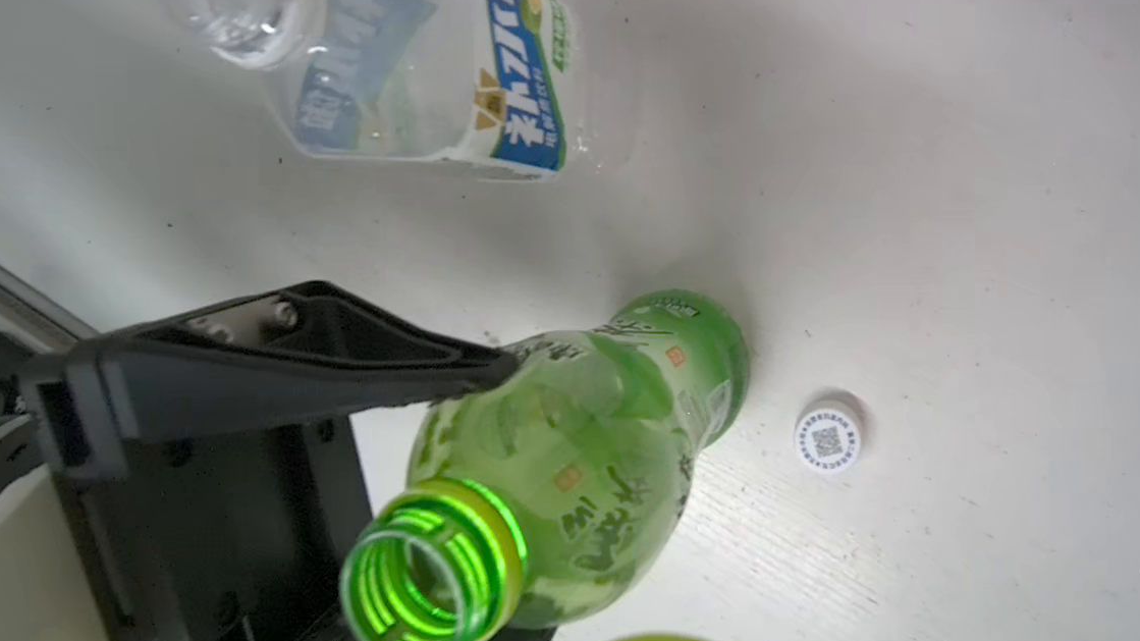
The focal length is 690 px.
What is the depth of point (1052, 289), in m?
0.279
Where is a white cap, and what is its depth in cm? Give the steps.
Pixel: (828, 437)
Opposite edges: (828, 398), (828, 474)
Apparent size = 474 - 398 = 76 px
Physical size ≈ 3.2 cm
Depth = focal length · physical size / apparent size = 690 · 3.2 / 76 = 29.1 cm
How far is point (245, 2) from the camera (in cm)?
14.8
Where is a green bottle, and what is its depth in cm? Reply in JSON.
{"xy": [537, 510], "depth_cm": 13.9}
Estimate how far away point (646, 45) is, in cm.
31.1
